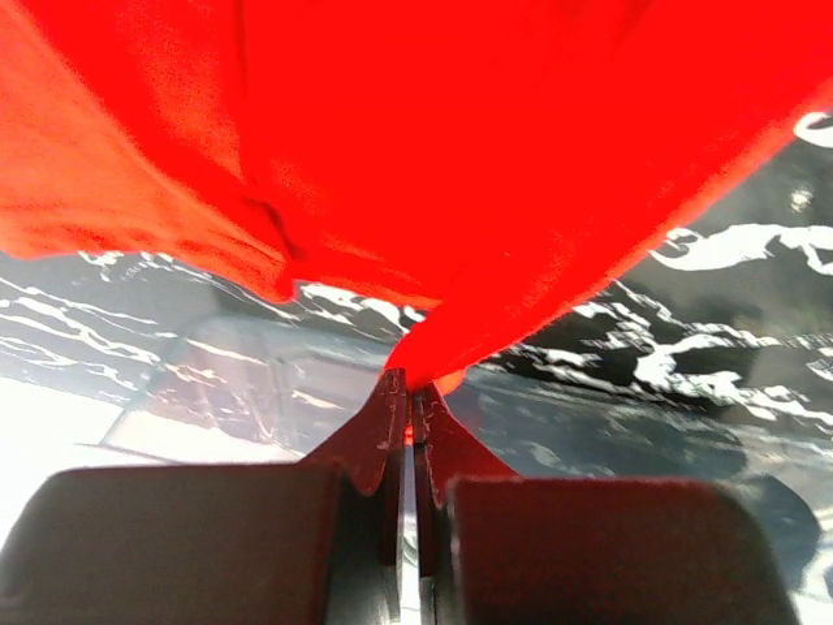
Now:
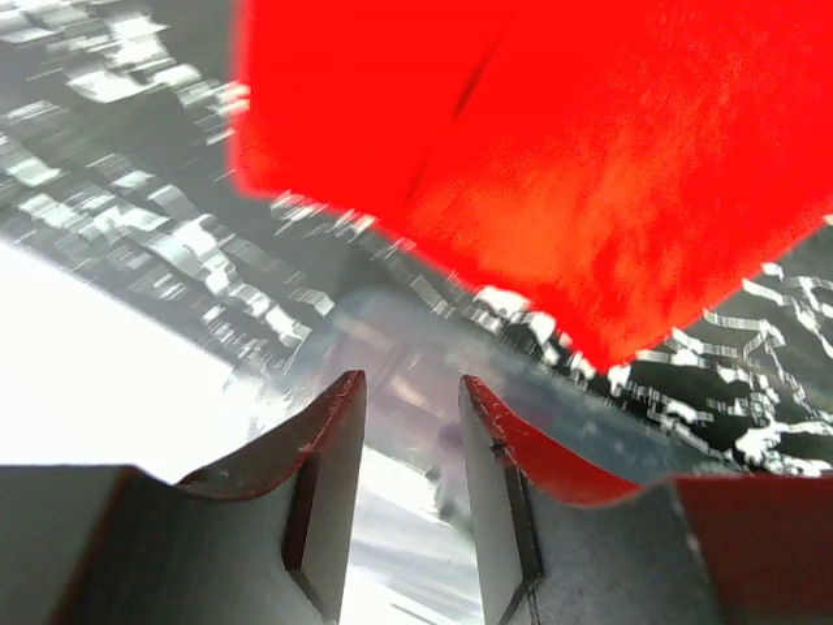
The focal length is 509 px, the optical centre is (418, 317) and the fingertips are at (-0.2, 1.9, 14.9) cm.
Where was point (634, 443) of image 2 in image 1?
[535, 404]
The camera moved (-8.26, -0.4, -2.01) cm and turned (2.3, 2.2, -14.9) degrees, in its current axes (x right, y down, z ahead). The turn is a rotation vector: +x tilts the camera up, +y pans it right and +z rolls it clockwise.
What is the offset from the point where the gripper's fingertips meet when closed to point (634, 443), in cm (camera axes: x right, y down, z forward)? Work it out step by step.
Match in image 1: (535, 404)
Lens distortion: small
With the camera's turn undone = (535, 404) rotated by (-2.3, -2.2, 14.9) degrees = (487, 449)
Disparity in x = 487 - 634 = -147 px
Pixels from centre = 487 - 418 = 69 px
Depth = (focal length * move right - pixels from centre * move ahead) / disparity = (509 * (-8.26) - 69 * (-2.01)) / (-147) = (-4204.34 - (-138.69)) / (-147) = -4065.65 / (-147) = 27.7 cm
Right of the camera = (x - centre x) * depth / focal length = (634 - 418) * 27.7 / 509 = 11.8 cm
Down from the camera = (y - centre y) * depth / focal length = (443 - 317) * 27.7 / 509 = 6.9 cm
Offset = (right, down, depth) - fingertips = (11.8, 6.9, 27.7) - (-0.2, 1.9, 14.9) = (12.0, 5.0, 12.8) cm
Between the fingers? no
